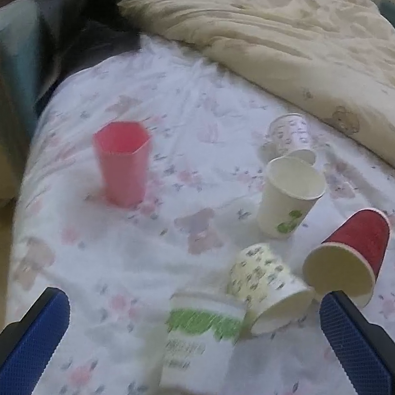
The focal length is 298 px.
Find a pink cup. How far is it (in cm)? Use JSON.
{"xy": [122, 168], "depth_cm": 32.1}
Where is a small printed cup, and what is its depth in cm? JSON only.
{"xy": [291, 138], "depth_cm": 41.6}
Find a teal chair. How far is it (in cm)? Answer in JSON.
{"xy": [3, 51], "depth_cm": 32.0}
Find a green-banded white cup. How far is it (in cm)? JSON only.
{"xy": [200, 346], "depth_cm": 21.3}
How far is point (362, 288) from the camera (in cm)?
25.8
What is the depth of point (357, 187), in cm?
42.3
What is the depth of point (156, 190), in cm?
39.0
